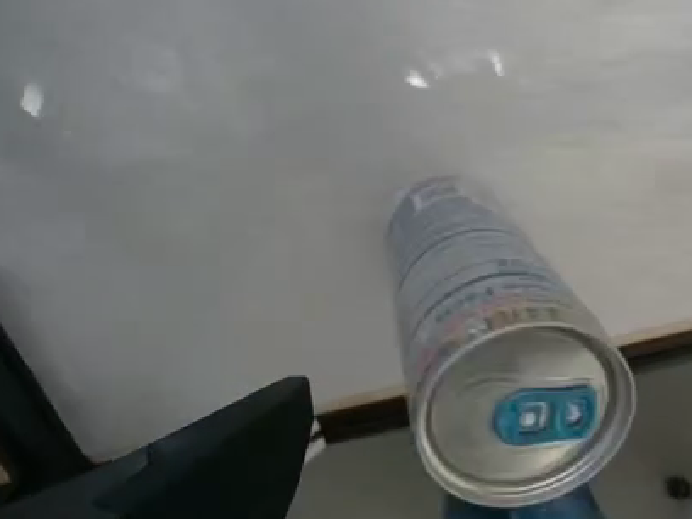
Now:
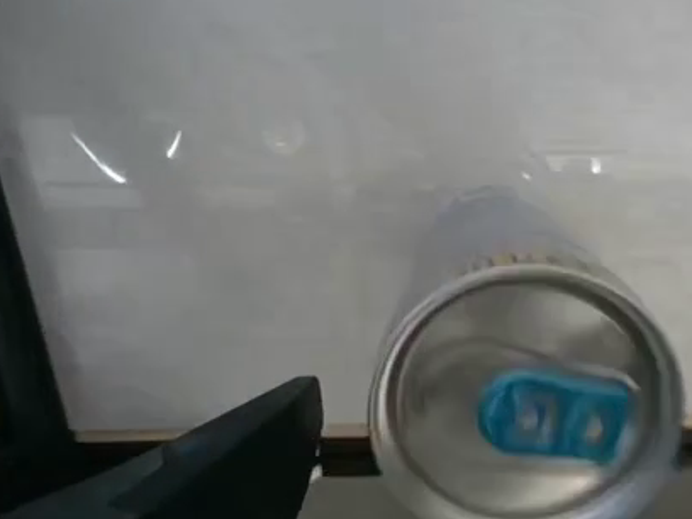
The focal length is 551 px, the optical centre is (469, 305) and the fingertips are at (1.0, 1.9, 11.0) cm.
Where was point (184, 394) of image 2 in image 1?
[186, 401]
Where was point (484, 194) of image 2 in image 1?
[434, 191]
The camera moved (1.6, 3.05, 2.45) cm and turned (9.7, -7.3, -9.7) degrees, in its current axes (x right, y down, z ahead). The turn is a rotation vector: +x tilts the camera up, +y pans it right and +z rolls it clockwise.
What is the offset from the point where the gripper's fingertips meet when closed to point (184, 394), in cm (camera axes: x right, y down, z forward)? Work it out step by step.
Match in image 1: (186, 401)
Lens distortion: small
With the camera's turn undone = (186, 401) rotated by (-9.7, 7.3, 9.7) degrees = (242, 449)
Shift in x = 242 - 184 = 58 px
Pixels from centre = 242 - 469 = -227 px
Depth = (focal length * move right - pixels from centre * move ahead) / shift = (551 * 1.6 - (-227) * 2.45) / 58 = (881.6 - (-556.15)) / 58 = 1437.75 / 58 = 24.8 cm
Right of the camera: about -13.0 cm
Down from the camera: about 4.0 cm
From the fingertips = (right, down, depth) - fingertips = (-13.0, 4.0, 24.8) - (1.0, 1.9, 11.0) = (-14.0, 2.1, 13.8) cm
Between the fingers? no
